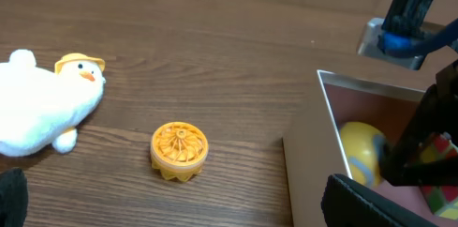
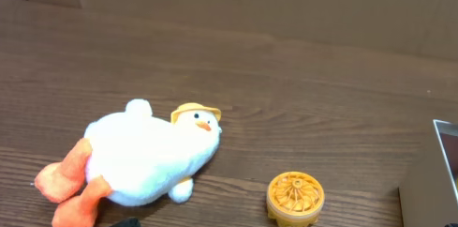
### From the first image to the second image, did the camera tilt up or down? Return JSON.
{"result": "up"}

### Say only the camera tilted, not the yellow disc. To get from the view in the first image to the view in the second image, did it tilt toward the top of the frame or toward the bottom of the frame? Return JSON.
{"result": "toward the top of the frame"}

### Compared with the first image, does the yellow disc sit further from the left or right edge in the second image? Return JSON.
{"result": "left"}

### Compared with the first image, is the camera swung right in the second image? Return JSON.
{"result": "no"}

